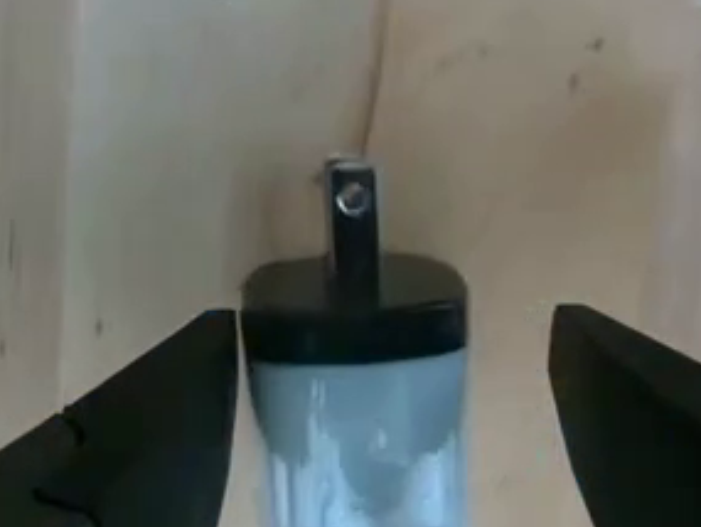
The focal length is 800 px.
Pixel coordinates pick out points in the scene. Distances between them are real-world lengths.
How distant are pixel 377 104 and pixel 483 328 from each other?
0.040m

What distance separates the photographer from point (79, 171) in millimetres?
124

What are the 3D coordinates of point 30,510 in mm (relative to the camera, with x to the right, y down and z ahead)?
(-23, 18, 59)

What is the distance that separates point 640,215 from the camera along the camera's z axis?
131 millimetres

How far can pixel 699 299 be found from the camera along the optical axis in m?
0.139

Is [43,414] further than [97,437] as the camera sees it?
Yes

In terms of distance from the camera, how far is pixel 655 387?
81mm

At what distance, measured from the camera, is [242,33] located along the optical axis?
0.121m

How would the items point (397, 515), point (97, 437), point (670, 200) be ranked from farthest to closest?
point (670, 200) → point (397, 515) → point (97, 437)

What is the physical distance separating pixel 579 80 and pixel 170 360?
78 millimetres

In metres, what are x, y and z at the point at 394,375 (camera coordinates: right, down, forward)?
(0.006, 0.015, 0.106)

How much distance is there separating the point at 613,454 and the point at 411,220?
0.166ft

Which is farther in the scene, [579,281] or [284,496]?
[579,281]

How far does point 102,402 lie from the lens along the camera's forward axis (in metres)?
0.077

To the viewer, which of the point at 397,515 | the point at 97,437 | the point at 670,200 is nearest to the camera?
the point at 97,437

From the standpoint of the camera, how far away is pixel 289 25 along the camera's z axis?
0.121 meters

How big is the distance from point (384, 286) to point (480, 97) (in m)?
0.036

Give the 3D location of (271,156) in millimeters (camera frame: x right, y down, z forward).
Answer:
(-12, -17, 124)

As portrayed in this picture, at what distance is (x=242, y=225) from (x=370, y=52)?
3.3cm

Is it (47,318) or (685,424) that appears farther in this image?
(47,318)

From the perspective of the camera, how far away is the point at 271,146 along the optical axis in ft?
0.406

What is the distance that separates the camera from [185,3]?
11.9cm

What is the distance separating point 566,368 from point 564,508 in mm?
51
